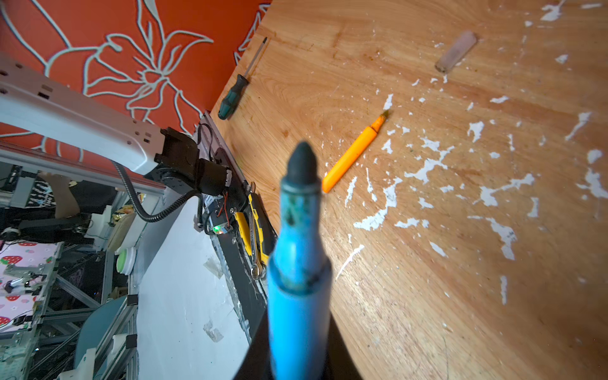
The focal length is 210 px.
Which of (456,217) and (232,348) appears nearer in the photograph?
(456,217)

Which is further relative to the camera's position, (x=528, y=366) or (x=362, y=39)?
(x=362, y=39)

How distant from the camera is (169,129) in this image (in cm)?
35.8

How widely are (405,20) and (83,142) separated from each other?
17.65 inches

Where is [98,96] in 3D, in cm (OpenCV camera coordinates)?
(-49.3, -20.2, 53.0)

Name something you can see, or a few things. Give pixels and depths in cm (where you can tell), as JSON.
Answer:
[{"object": "green-handled screwdriver", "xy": [235, 91], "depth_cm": 51.0}, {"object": "uncapped orange pen", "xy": [351, 158], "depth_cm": 26.5}, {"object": "smooth blue pen", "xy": [297, 279]}]

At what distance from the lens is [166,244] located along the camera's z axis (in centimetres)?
58.7

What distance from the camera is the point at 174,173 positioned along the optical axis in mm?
347

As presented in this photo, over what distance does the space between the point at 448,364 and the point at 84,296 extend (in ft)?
12.941

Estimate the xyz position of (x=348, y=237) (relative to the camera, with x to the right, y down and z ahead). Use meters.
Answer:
(0.060, 0.059, 0.251)

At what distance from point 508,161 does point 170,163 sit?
0.411 meters

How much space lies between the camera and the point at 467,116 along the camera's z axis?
0.205 m

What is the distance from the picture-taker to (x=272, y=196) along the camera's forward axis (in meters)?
0.356

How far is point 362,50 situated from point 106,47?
0.573m

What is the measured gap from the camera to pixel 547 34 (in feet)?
0.598

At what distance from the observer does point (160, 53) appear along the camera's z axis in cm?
54.1

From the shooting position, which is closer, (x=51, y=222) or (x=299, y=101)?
(x=299, y=101)

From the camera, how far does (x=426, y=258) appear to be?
0.196m
